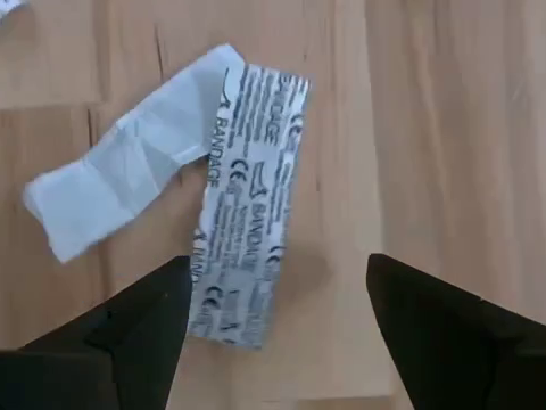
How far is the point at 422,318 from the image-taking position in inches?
3.17

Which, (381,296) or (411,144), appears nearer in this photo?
(381,296)

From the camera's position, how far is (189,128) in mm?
121

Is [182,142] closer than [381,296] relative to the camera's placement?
No

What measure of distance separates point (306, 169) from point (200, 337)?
6.5 cm

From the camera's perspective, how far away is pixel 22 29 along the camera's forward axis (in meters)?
0.123

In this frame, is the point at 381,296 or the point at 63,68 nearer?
the point at 381,296

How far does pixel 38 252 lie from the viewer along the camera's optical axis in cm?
11.9

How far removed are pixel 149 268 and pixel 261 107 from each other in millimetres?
64

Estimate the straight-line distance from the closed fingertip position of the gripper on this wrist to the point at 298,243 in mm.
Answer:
14

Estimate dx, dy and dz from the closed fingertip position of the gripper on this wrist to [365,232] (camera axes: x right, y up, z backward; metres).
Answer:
(0.026, 0.009, -0.013)

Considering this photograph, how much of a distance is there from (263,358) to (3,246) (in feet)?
0.310

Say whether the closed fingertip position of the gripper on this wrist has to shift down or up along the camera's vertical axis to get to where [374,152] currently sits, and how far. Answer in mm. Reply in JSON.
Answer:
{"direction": "up", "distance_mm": 36}

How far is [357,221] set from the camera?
4.83 inches

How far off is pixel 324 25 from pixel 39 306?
0.442 feet

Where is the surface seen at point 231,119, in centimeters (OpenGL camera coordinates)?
(-1.4, 2.8, -12.0)

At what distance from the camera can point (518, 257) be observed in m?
0.124

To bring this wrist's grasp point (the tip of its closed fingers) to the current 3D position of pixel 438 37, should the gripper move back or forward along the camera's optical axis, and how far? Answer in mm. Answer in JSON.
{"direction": "forward", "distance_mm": 18}

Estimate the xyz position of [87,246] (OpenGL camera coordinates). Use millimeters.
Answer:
(-60, -13, -116)

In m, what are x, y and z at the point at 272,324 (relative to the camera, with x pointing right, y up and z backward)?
(0.000, -0.039, -0.120)

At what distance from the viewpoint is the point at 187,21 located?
4.93 inches

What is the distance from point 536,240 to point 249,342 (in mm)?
98

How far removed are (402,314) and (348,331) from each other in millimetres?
36

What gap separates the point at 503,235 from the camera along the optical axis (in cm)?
12.4

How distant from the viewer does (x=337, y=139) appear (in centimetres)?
12.4
